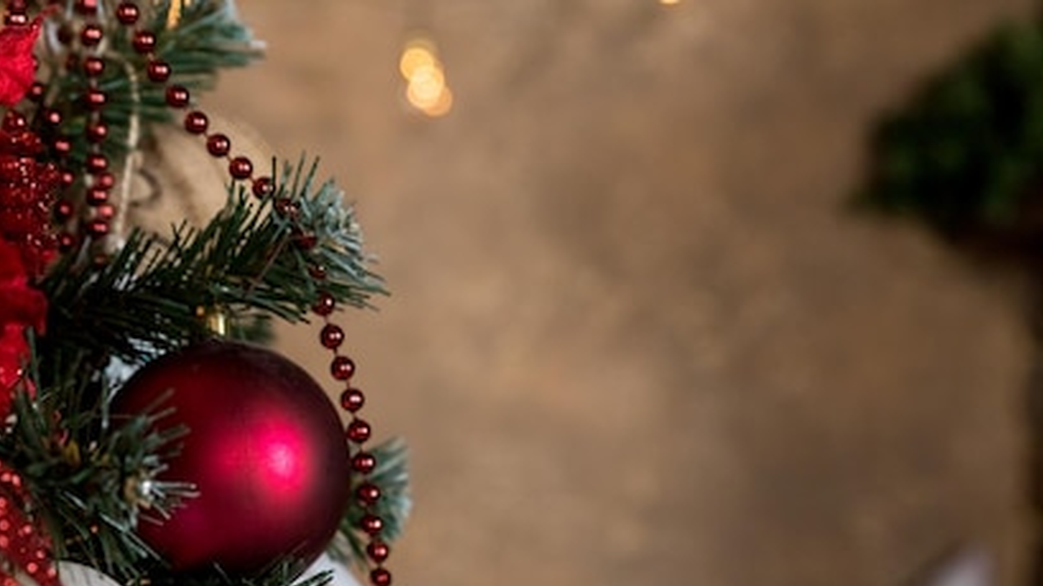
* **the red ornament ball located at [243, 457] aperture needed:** 81 mm
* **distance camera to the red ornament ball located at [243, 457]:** 784 mm
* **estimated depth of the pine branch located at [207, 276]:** 802 mm
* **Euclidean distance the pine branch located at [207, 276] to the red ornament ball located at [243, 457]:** 70 mm
